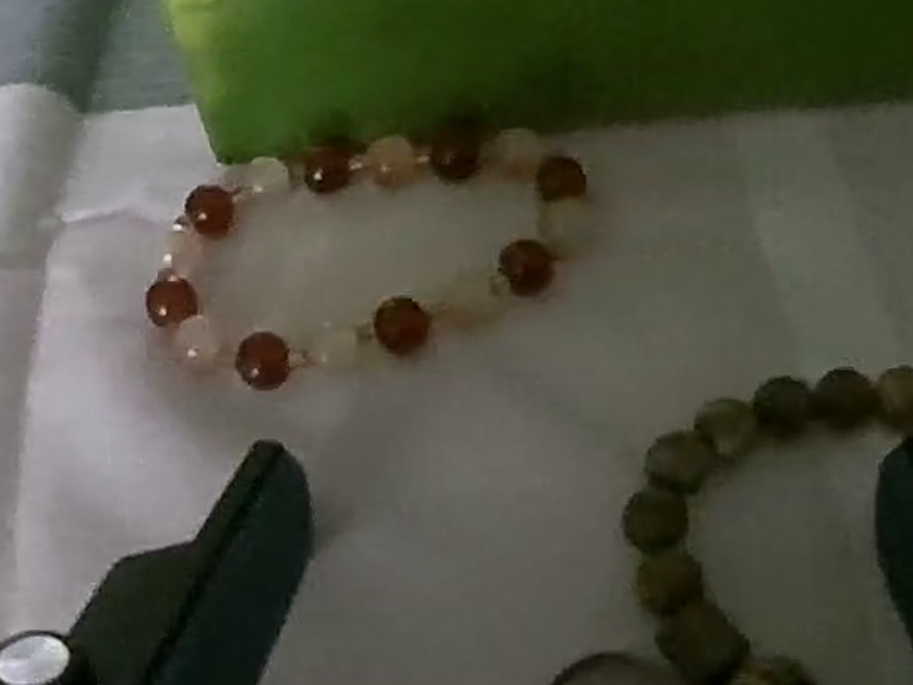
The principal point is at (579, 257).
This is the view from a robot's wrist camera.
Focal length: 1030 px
Taking the camera as the origin, where is the jewelry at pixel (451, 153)? Express it as x, y, z in millimetres along x right, y down, z forward.
(-21, -7, 158)
